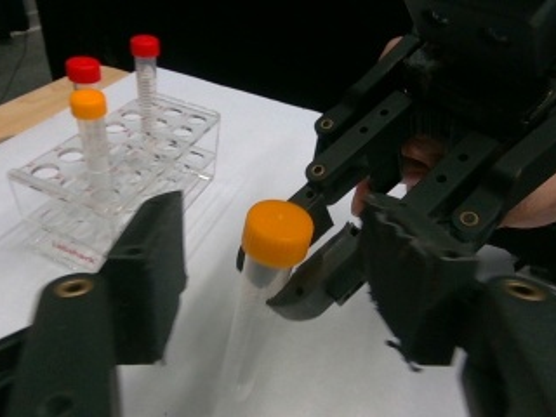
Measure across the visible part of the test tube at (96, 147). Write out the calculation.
Physical size ≈ 6.6 cm
Edge pixels: (85, 88), (106, 196)
Size in pixels = √((106 - 85)² + (196 - 88)²) = 110 px
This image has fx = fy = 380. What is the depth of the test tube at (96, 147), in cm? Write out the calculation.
Depth = focal length · physical size / size in pixels = 380 · 6.6 / 110 = 22.8 cm
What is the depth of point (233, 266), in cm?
29.6
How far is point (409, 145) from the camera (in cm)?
16.8
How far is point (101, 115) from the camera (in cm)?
22.9
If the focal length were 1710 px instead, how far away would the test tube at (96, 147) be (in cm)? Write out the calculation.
Depth = focal length · physical size / size in pixels = 1710 · 6.6 / 110 = 102.6 cm
